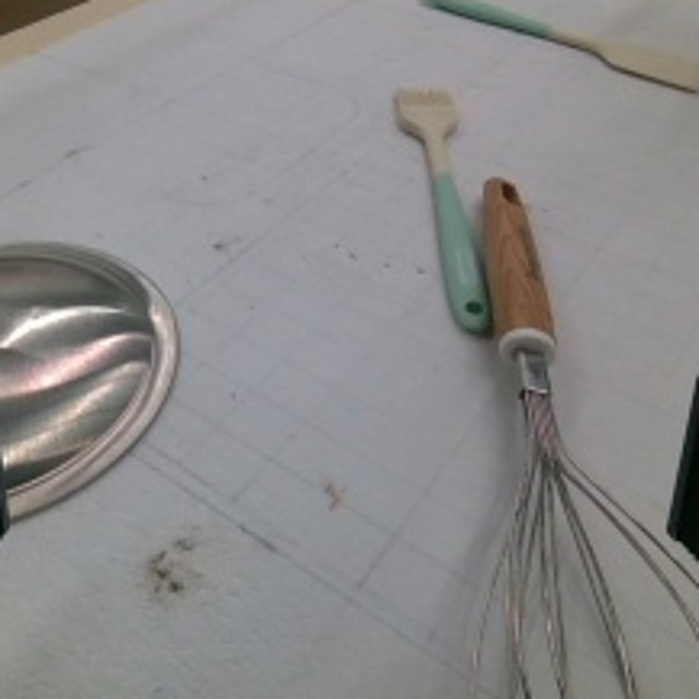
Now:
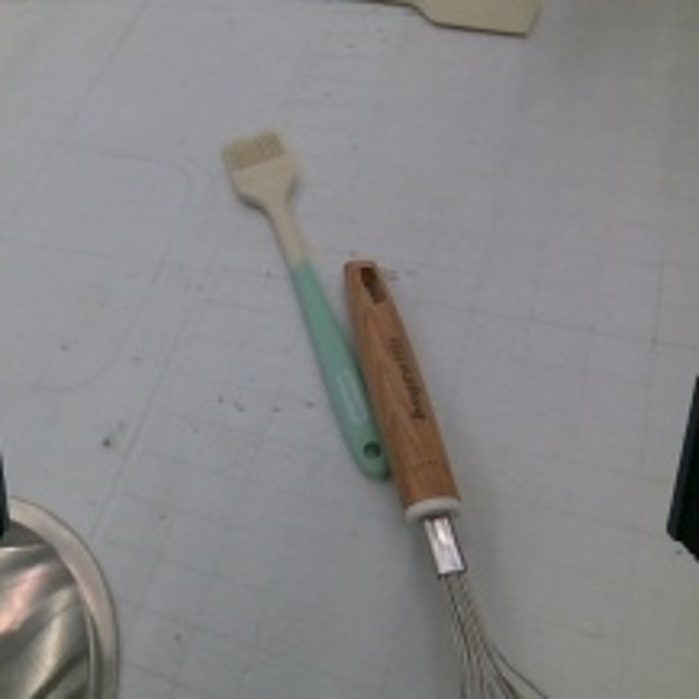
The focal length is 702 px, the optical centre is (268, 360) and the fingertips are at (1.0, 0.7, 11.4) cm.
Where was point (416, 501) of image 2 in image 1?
[516, 327]
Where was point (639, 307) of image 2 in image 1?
out of view
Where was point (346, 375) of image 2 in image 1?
[464, 251]
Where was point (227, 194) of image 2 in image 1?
[389, 122]
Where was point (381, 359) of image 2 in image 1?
[508, 234]
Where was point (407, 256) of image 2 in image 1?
[544, 198]
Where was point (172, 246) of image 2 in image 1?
[328, 141]
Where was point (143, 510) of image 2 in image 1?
[234, 298]
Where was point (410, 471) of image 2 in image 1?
[516, 307]
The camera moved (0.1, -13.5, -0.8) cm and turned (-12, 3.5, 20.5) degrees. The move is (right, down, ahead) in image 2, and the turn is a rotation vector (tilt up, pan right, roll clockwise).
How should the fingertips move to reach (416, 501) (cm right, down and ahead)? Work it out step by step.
Same point in image 1: (516, 327)
Lens distortion: small
Without the rotation = (516, 327) rotated by (12, -3.5, -20.5) degrees = (425, 100)
Shift in y = 100 - 501 = -401 px
Pixels from centre = 100 - 360 = -260 px
Depth = (focal length * move down - pixels from centre * move ahead) / shift = (702 * (-13.5) - (-260) * (-0.8)) / (-401) = (-9477 - 208) / (-401) = -9685 / (-401) = 24.2 cm
Right of the camera = (x - centre x) * depth / focal length = (416 - 268) * 24.2 / 702 = 5.1 cm
Down from the camera = (y - centre y) * depth / focal length = (501 - 360) * 24.2 / 702 = 4.9 cm
From the fingertips = (right, down, depth) - fingertips = (5.1, 4.9, 24.2) - (1.0, 0.7, 11.4) = (4.1, 4.2, 12.8) cm
Between the fingers? no
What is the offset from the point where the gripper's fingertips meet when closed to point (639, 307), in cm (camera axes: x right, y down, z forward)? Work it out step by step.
Same point in image 1: out of view, so can't triangulate
Estimated depth ~ 28.8 cm
Right of the camera = (x - centre x) * depth / focal length = (639 - 268) * 28.8 / 702 = 15.2 cm
Down from the camera = (y - centre y) * depth / focal length = (307 - 360) * 28.8 / 702 = -2.2 cm
From the fingertips = (right, down, depth) - fingertips = (15.2, -2.2, 28.8) - (1.0, 0.7, 11.4) = (14.2, -2.9, 17.4) cm
Between the fingers? no
